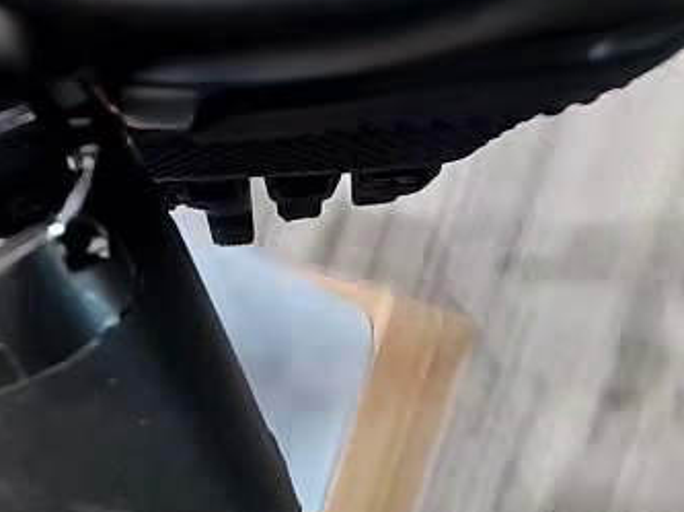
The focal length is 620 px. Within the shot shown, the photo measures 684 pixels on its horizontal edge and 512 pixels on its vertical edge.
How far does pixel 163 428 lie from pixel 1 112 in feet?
0.12

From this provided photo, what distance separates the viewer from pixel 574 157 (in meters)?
0.68

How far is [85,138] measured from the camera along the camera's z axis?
0.06m

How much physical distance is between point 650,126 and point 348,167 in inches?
25.43

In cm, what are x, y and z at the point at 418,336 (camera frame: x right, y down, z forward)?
(6.8, 7.5, 59.1)

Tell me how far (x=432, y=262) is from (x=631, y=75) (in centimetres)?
66.2

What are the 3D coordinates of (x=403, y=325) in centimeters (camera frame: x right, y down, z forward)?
(5.2, 6.3, 56.5)

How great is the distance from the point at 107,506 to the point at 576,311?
2.059 feet

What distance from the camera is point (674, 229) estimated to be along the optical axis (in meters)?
0.63

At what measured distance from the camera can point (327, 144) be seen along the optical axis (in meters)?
0.07

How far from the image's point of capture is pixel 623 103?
2.199ft

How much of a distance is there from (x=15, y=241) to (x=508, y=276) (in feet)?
2.15

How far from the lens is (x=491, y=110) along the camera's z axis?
71 mm

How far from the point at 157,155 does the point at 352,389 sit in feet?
1.48

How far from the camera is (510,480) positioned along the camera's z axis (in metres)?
0.64

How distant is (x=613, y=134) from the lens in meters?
0.67

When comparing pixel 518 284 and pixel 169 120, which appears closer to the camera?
pixel 169 120

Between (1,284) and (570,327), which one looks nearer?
(1,284)

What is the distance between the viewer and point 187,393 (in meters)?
0.07

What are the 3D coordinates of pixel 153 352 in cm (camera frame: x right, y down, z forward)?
(-2.1, 1.1, 6.5)

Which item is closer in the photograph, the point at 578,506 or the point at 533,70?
the point at 533,70
